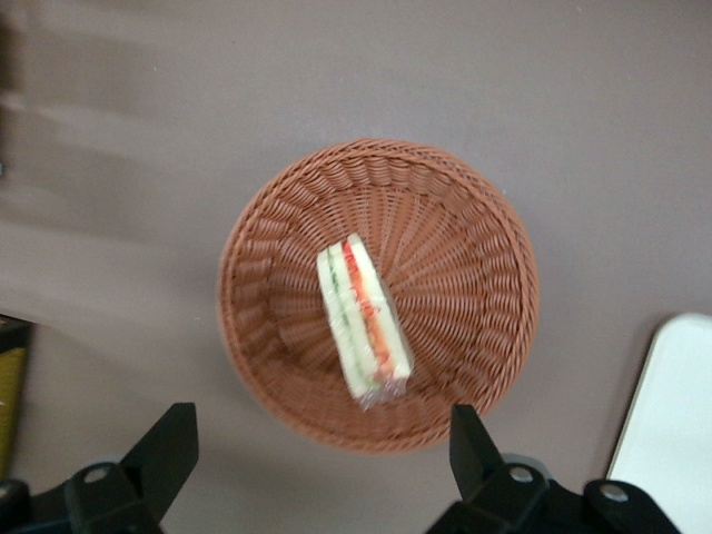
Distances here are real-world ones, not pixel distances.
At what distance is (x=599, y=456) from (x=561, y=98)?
1.239ft

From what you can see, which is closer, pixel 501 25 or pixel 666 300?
pixel 501 25

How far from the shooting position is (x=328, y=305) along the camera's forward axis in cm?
37.8

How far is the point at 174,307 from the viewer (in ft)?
1.496

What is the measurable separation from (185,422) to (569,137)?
1.401 ft

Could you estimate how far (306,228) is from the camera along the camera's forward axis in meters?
0.429

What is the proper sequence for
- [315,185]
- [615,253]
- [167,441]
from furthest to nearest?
[615,253]
[315,185]
[167,441]

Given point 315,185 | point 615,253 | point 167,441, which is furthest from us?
point 615,253

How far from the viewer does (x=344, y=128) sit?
16.80 inches

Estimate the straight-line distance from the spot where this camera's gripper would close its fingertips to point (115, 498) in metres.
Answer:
0.080

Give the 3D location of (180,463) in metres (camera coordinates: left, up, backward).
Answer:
(0.056, -0.060, -0.135)

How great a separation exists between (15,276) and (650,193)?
2.171 ft

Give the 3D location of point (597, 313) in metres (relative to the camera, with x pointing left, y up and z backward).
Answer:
(-0.247, -0.042, -0.444)

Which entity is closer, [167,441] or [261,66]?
[167,441]

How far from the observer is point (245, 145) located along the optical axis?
0.431 meters

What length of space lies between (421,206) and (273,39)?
21.7 centimetres

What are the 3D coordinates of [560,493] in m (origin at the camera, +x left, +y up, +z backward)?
(-0.049, -0.054, -0.104)

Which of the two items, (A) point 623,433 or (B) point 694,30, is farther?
(A) point 623,433

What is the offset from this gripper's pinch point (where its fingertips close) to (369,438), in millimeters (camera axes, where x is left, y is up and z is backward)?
(-23, -109, -255)

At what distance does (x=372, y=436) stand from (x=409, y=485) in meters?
0.103

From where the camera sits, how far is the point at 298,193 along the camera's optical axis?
1.317 ft

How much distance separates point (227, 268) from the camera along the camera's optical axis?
1.300 ft

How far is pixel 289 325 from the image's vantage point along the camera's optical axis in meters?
0.443

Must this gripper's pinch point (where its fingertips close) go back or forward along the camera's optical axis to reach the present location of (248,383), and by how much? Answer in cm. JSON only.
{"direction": "forward", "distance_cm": 24.6}

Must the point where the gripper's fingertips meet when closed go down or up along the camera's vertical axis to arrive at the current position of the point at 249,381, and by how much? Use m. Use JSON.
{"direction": "down", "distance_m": 0.050}

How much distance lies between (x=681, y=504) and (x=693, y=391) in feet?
0.422

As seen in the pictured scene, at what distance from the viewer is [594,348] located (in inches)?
17.70
